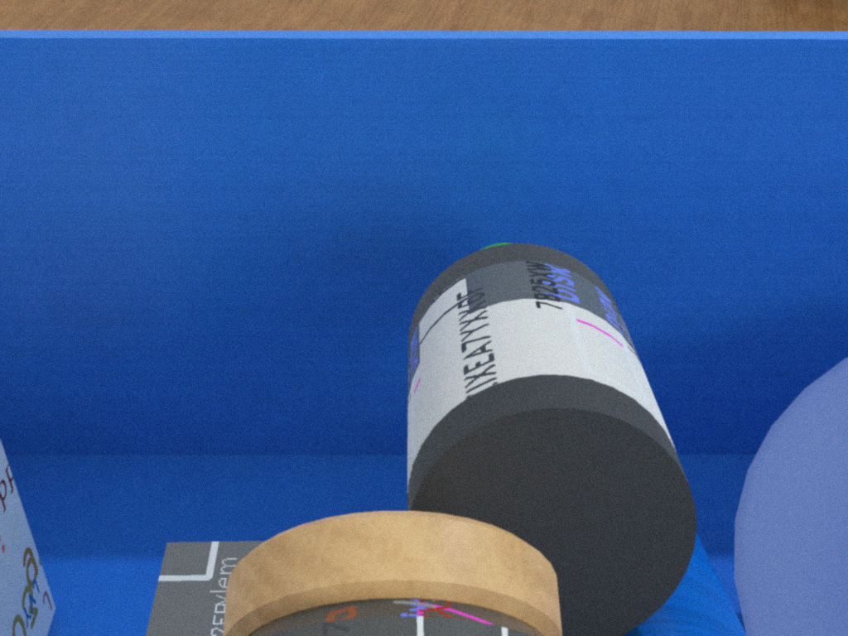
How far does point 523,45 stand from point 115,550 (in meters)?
0.22

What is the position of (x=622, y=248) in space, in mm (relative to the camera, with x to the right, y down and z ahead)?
(67, -24, 417)

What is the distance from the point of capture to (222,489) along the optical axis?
45.3 centimetres

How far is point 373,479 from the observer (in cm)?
45.7

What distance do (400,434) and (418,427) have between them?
192 millimetres

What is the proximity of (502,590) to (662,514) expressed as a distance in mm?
68

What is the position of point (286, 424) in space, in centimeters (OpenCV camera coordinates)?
(-5.2, 4.0, 46.0)

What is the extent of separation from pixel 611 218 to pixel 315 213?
99 millimetres

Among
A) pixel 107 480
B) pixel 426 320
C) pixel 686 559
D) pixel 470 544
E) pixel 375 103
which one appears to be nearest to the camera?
pixel 470 544

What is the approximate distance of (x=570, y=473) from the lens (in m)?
0.25

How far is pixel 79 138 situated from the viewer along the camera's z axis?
39.3 cm

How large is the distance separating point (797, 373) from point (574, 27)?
221.2cm

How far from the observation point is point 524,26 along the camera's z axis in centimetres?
256.4

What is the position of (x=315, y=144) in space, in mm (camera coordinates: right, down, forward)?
(-35, -56, 394)

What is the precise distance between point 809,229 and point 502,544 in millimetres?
252

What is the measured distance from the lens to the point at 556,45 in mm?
376

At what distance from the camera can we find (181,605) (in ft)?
1.01

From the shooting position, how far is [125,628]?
0.40m

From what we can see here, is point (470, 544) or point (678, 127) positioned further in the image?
point (678, 127)

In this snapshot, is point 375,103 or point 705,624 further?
point 375,103

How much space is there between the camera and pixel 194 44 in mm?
375

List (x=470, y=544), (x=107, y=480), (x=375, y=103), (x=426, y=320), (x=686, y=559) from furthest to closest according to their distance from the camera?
(x=107, y=480) → (x=375, y=103) → (x=426, y=320) → (x=686, y=559) → (x=470, y=544)
